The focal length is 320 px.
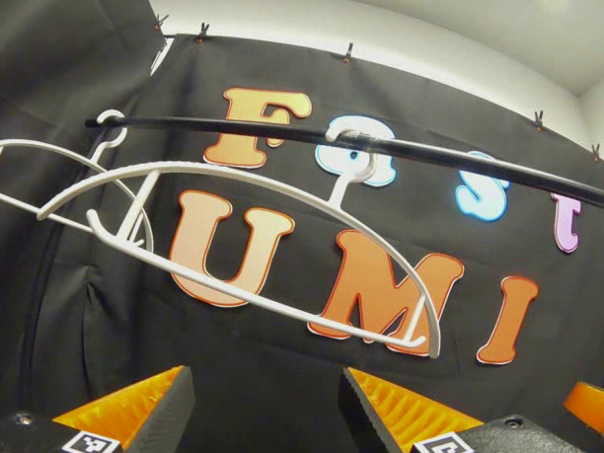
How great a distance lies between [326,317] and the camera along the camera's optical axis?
75.0cm

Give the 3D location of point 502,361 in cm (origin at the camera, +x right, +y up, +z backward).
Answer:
(56.4, -41.8, -66.6)

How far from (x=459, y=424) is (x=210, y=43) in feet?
4.442

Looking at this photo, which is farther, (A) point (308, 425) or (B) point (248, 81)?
(B) point (248, 81)

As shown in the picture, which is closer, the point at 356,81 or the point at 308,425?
the point at 308,425

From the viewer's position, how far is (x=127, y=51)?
2.547 feet

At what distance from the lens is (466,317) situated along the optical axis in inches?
28.00

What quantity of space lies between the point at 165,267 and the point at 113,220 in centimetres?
83.9

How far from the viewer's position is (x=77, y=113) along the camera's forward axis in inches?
25.61

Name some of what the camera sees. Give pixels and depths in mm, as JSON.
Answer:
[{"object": "rail", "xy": [432, 159], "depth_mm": 265}]

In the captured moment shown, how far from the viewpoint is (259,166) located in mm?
858

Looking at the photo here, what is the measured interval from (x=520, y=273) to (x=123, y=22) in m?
1.461

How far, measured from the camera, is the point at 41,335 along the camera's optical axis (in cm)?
61.8

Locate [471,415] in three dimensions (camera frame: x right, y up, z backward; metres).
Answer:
(0.492, -0.595, -0.639)

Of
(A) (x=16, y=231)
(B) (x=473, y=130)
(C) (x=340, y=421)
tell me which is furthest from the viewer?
(B) (x=473, y=130)

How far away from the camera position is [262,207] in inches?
32.90

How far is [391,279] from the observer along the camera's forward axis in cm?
74.8

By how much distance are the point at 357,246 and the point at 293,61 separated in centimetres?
74.1
